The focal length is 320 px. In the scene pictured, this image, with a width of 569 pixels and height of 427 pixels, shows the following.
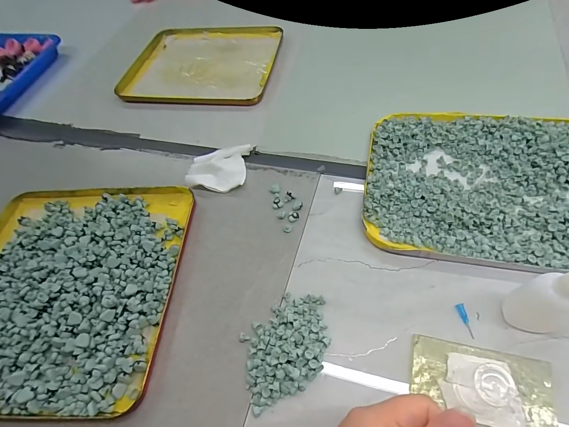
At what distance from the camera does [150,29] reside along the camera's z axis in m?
0.77

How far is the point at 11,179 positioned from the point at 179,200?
349 millimetres

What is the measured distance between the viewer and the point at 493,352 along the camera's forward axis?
0.26 m

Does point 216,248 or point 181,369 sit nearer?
point 181,369

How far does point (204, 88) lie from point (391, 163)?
0.34 metres

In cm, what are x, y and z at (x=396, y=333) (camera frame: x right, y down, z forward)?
(10.1, 10.8, 28.4)

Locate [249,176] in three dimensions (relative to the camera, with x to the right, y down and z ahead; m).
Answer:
(-0.042, -0.046, 0.413)

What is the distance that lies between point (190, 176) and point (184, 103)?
0.544ft

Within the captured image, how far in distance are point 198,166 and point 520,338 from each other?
0.39 m

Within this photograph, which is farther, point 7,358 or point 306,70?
point 306,70

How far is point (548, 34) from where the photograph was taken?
48.6cm

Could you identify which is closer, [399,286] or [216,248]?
[399,286]

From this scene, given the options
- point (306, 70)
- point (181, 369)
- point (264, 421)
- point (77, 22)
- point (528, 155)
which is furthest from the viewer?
point (77, 22)

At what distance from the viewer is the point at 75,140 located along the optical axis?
0.52 metres

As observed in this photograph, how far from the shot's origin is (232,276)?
344mm

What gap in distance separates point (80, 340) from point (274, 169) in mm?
266

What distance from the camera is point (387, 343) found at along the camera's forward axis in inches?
11.10

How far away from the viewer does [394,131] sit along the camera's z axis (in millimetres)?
399

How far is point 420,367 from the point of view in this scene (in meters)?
0.26

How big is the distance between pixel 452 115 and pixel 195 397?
0.42m

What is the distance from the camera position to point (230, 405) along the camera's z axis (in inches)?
10.92

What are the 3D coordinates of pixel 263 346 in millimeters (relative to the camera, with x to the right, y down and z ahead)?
(-18, 120, 294)

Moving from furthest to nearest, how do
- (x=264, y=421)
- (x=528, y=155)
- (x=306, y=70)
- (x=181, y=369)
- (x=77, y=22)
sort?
(x=77, y=22) > (x=306, y=70) > (x=528, y=155) > (x=181, y=369) > (x=264, y=421)
